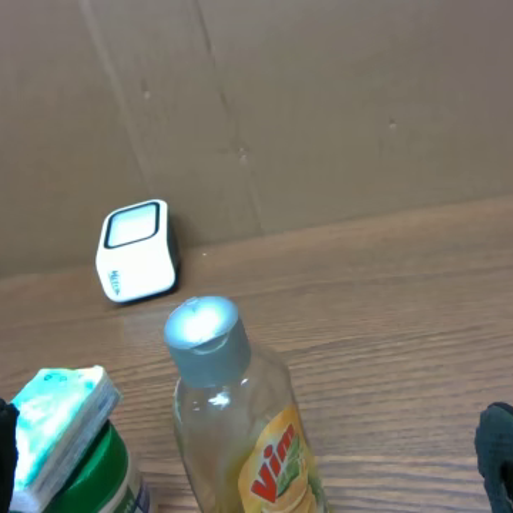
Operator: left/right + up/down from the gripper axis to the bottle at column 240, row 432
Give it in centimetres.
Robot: Left: 0.7 centimetres / down: 7.1 centimetres.
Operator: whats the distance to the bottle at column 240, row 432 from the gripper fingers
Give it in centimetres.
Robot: 9.8 centimetres.
